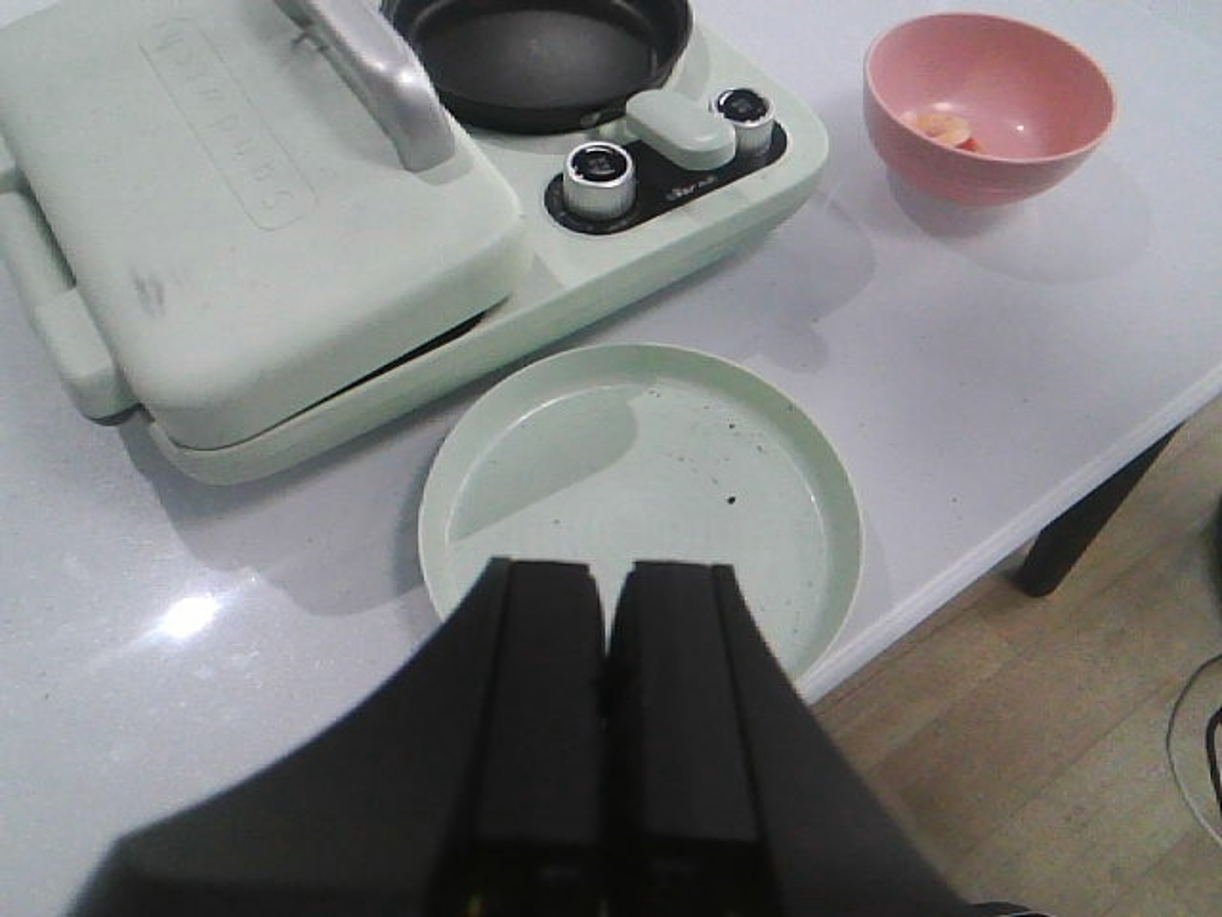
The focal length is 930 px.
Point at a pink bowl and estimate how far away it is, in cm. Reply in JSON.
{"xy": [1037, 104], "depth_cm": 54.9}
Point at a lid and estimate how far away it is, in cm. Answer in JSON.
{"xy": [252, 243], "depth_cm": 36.5}
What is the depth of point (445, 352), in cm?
39.1
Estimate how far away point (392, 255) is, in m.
0.36
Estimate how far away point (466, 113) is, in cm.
46.5
